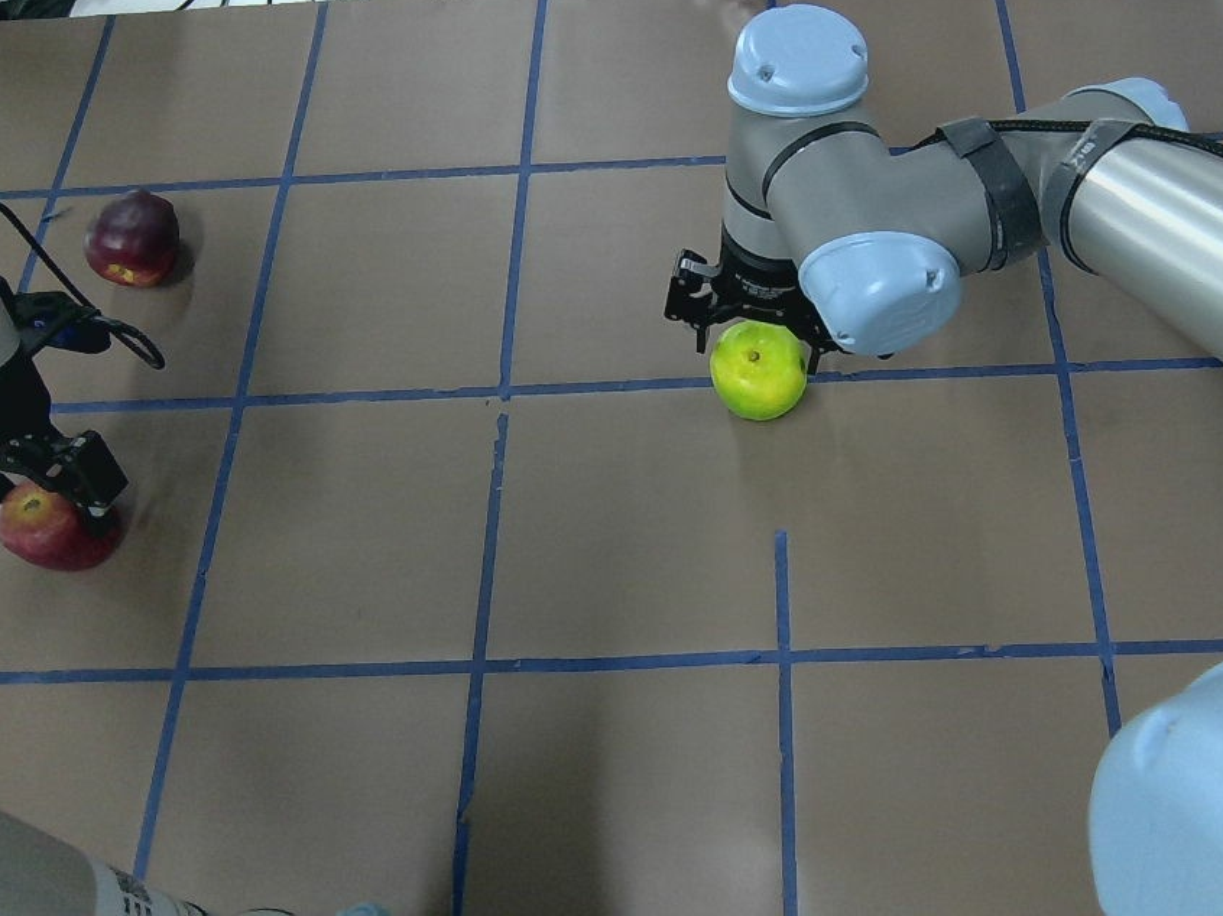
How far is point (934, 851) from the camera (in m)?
0.721
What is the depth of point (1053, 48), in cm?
102.1
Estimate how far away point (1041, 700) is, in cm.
76.5
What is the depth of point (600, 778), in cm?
75.5
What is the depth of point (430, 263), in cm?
95.3
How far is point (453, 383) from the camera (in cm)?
90.2
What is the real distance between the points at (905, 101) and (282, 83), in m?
0.646
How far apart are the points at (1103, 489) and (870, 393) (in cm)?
20.6
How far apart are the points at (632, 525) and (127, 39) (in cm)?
80.3
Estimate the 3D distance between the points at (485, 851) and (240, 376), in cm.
47.4
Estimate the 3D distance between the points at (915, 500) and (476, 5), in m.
0.717
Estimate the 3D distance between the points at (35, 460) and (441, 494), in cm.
29.4
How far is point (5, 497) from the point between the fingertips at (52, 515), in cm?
4.3
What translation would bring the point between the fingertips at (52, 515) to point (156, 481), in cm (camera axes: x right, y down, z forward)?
5.5, -2.3, 5.1
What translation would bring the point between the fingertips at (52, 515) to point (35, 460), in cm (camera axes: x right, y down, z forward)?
3.2, -4.9, -6.4
